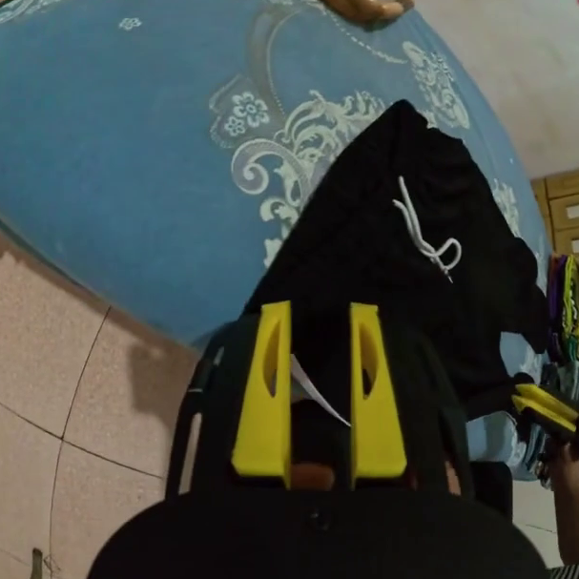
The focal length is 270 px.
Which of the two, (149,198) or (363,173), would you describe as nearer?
(149,198)

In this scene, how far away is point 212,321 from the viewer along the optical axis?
20.3 cm

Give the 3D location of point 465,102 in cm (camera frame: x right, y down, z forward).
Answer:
(42.2, -48.8, 49.1)

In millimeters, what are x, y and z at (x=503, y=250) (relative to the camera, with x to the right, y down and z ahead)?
(453, -96, 458)

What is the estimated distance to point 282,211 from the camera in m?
0.23

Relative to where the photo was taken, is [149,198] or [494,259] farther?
[494,259]

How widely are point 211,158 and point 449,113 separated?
0.53 meters

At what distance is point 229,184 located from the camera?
20.8 cm

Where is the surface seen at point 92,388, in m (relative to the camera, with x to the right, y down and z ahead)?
(-0.502, 0.230, 0.542)

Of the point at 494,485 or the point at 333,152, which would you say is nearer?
the point at 333,152

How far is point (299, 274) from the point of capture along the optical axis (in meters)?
0.22

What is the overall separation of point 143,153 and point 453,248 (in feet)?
1.22

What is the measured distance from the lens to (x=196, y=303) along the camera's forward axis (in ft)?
0.65

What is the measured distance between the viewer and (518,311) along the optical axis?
0.49 metres

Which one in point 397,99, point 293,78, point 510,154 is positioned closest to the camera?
point 293,78

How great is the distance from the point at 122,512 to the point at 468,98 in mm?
1483

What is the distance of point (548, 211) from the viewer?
1.63 meters

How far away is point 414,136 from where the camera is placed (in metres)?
0.30

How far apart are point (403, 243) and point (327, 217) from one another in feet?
0.32

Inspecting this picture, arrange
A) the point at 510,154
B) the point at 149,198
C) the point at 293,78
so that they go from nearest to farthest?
1. the point at 149,198
2. the point at 293,78
3. the point at 510,154

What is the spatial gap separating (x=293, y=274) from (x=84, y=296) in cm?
61.8

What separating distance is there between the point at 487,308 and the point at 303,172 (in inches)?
15.15

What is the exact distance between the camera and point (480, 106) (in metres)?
0.54
